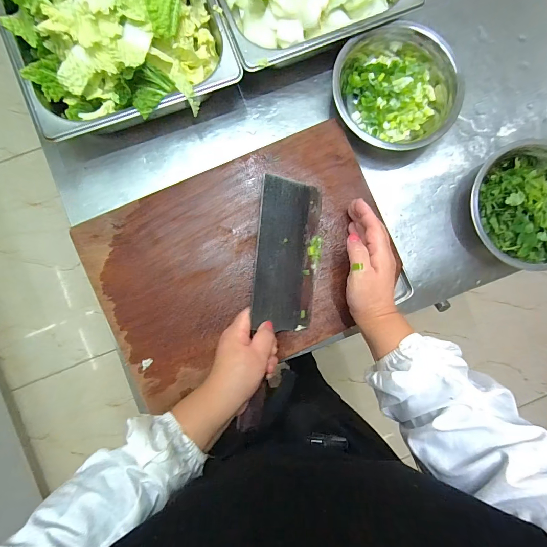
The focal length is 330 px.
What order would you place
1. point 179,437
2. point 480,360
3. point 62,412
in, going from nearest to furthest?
point 179,437 → point 62,412 → point 480,360

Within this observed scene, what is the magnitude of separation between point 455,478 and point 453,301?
1.158 meters

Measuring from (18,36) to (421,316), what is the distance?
1371 mm

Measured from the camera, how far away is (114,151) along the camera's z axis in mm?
474

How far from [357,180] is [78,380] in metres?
1.240

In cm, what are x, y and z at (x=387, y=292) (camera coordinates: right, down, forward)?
(12.7, 2.1, 36.7)

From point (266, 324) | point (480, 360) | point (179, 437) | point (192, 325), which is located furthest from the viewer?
point (480, 360)

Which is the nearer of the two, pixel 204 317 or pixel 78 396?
pixel 204 317

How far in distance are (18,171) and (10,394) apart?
795 mm

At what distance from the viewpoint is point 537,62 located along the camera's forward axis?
49.9 cm

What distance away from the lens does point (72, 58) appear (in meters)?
0.387

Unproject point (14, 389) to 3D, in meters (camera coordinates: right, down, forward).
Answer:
(-0.901, 0.403, 1.147)

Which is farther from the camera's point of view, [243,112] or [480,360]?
[480,360]

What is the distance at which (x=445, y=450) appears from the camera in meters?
0.307

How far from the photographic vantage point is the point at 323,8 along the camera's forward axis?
17.19 inches

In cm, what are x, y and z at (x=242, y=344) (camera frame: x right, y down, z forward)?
(-3.5, 8.0, 37.1)

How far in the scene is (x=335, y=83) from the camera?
43.8 cm

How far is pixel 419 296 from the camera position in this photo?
0.491 metres

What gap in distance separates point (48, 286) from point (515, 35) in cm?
141.6

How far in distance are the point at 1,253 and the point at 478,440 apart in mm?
1456

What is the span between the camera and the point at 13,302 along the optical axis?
1148 mm

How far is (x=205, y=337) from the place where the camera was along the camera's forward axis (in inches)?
17.46

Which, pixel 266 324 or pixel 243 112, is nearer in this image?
pixel 266 324
